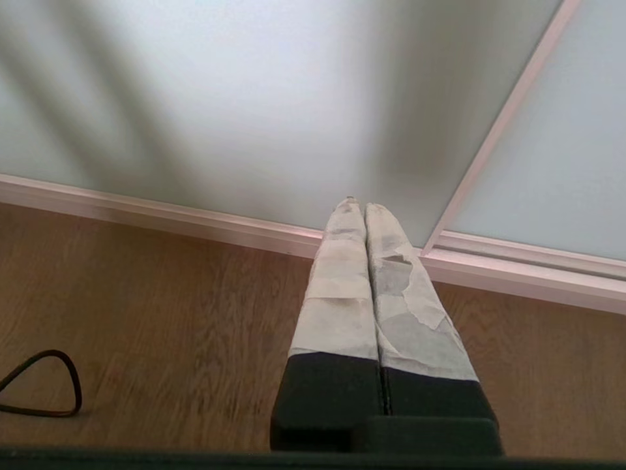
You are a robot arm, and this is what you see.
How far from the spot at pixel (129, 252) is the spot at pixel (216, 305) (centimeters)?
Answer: 19.4
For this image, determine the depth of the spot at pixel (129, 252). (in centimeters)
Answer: 76.2
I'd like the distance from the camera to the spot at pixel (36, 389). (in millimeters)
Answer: 652
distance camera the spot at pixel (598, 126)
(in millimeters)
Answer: 407
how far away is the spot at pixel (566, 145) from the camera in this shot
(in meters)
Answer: 0.438
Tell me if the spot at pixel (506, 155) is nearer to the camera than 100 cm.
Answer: Yes.
